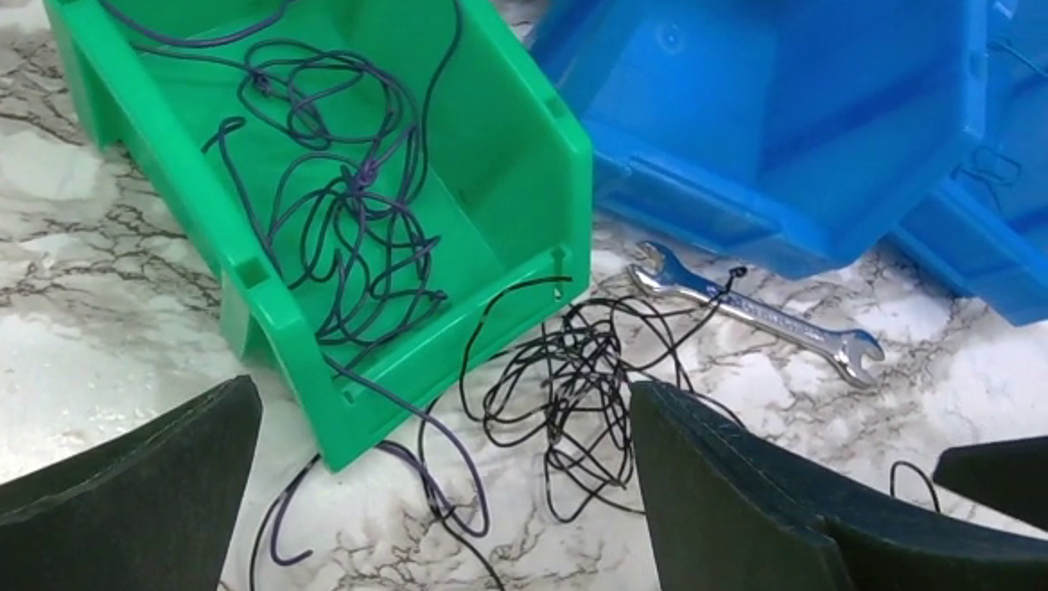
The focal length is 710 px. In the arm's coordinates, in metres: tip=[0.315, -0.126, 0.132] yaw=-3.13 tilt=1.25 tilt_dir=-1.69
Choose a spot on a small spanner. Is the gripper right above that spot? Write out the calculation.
Small spanner: at (846, 349)
Spot straight below the gripper: (365, 455)
Error right in the image ≈ 0.247 m
Error up in the image ≈ 0.069 m
Image right, in the arm's axes = (cos(yaw), sin(yaw)) = (cos(-3.13), sin(-3.13)) = (-1.000, -0.012)
Image up, in the arm's axes = (-sin(yaw), cos(yaw)) = (0.012, -1.000)
Move = error right × image right + error up × image up = 0.247 × (-1.000, -0.012) + 0.069 × (0.012, -1.000) = (-0.246, -0.072) m
Goal = tip + move = (0.315, -0.126) + (-0.246, -0.072) = (0.069, -0.198) m
Length of the move = √((-0.246)² + (-0.072)²) = 0.256 m
Lined up (within 0.02 m)? 0.256 ≥ 0.02, so no
